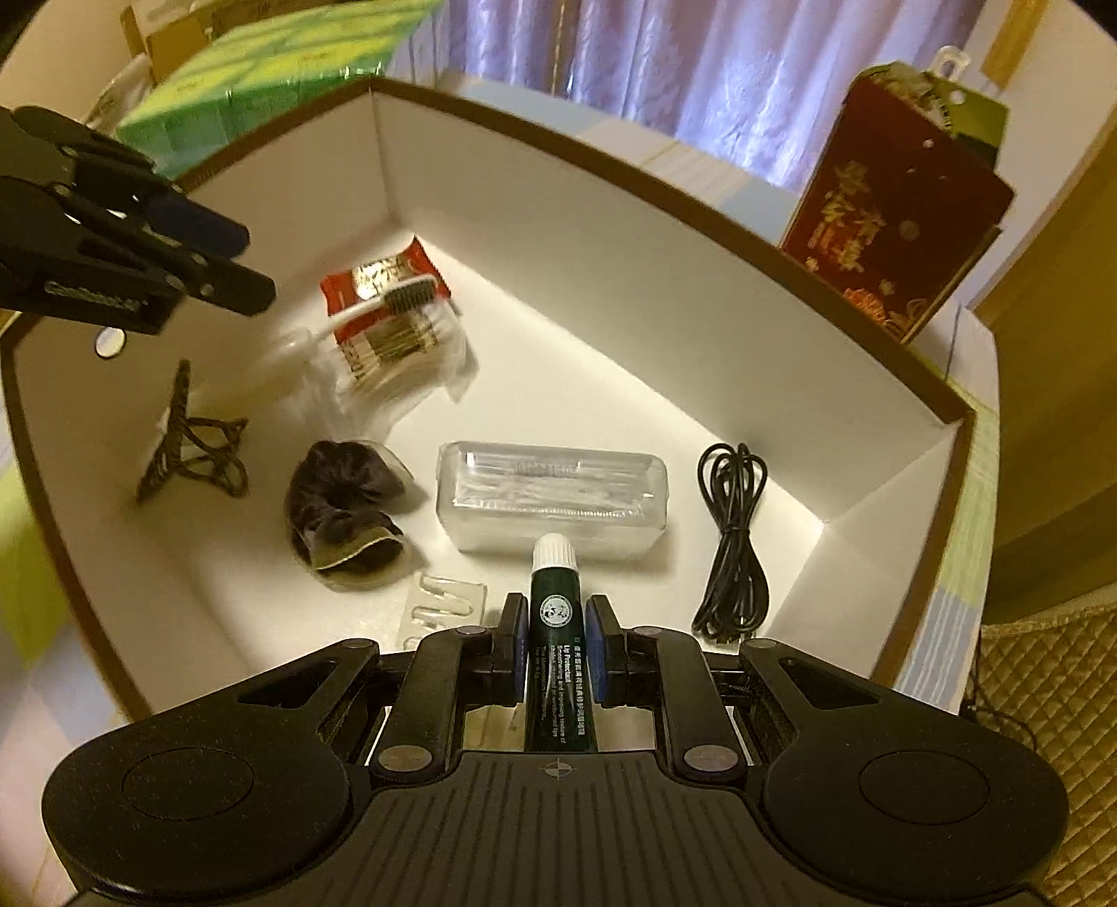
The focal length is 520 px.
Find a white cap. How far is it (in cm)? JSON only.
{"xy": [552, 549], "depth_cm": 14.6}
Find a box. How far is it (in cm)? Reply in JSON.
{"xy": [626, 316], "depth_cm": 24.2}
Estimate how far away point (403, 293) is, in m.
0.25
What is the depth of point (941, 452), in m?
0.15
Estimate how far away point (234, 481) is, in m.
0.23
